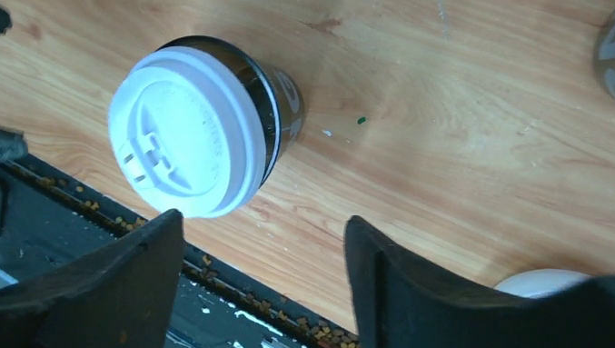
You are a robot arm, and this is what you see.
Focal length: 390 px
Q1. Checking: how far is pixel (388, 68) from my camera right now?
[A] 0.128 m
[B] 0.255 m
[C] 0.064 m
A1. [B] 0.255 m

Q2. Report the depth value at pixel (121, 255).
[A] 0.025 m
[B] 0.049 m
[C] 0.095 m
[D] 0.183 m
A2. [C] 0.095 m

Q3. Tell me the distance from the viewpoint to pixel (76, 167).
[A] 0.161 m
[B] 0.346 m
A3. [B] 0.346 m

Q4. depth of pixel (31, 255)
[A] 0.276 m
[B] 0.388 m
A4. [B] 0.388 m

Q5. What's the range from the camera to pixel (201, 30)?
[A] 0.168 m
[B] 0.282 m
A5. [B] 0.282 m

